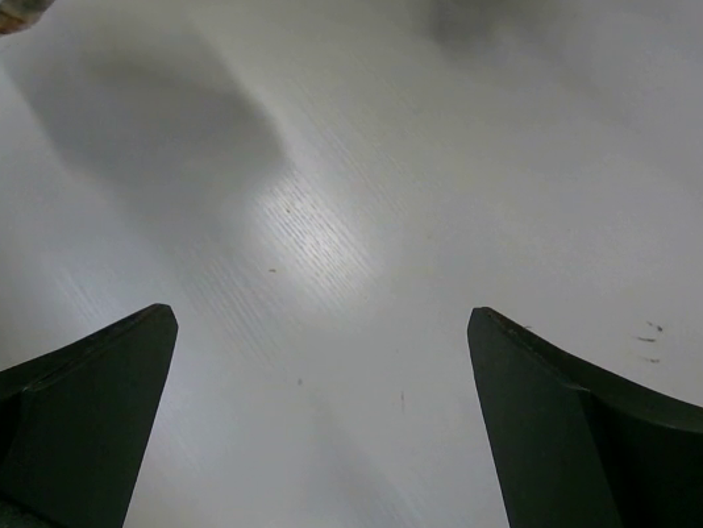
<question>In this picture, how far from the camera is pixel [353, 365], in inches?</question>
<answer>Its depth is about 14 in.</answer>
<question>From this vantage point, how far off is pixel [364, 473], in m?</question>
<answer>0.35 m, roughly.</answer>
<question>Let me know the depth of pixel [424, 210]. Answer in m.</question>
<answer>It's about 0.37 m away.</answer>
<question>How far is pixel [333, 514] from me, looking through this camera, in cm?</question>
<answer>It's about 35 cm away.</answer>
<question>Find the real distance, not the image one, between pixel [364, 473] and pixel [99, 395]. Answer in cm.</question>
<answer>roughly 28 cm</answer>
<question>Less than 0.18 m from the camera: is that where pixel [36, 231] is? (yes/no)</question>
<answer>No</answer>
